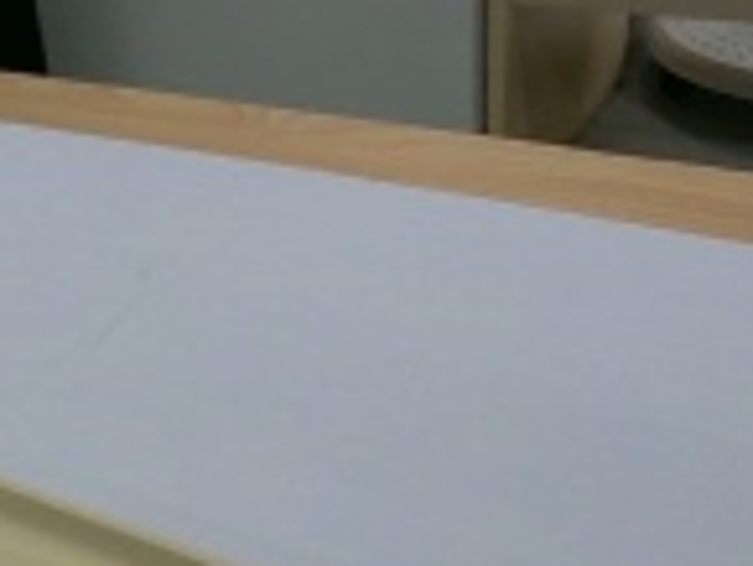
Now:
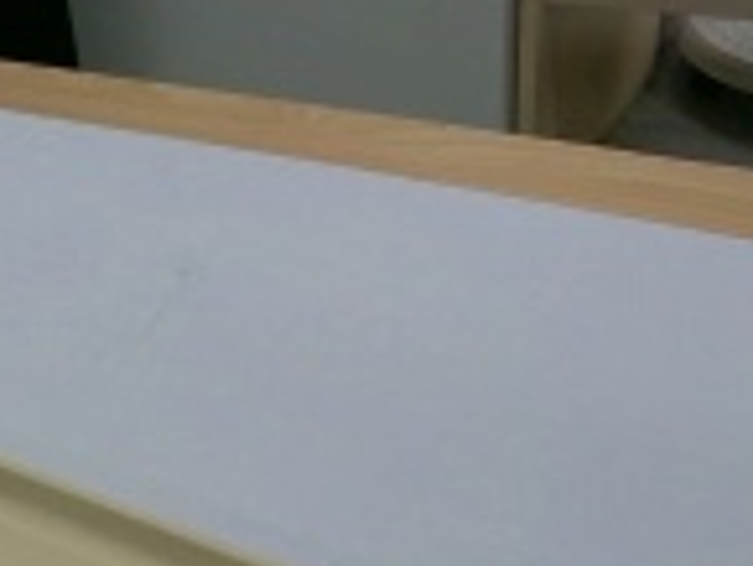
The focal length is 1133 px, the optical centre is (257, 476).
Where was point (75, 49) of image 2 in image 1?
[43, 54]
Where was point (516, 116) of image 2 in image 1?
[486, 117]
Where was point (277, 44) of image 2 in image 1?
[248, 47]
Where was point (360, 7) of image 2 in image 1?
[330, 10]
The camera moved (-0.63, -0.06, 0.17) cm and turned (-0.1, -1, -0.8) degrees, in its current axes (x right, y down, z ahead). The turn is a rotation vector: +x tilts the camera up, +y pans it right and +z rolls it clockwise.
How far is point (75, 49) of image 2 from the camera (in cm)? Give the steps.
Match in image 1: (43, 54)
Lens distortion: small
With the camera's turn undone = (43, 54) rotated by (0.1, 1, 0.8) degrees = (69, 50)
Disparity in x = 69 - 75 = -6 px, too small to triangulate
Depth ≈ 173.8 cm
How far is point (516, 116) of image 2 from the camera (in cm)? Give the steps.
Match in image 1: (486, 117)
Lens distortion: small
With the camera's turn undone = (486, 117) rotated by (0.1, 1, 0.8) degrees = (512, 117)
Disparity in x = 512 - 516 = -4 px, too small to triangulate
Depth ≈ 151.1 cm
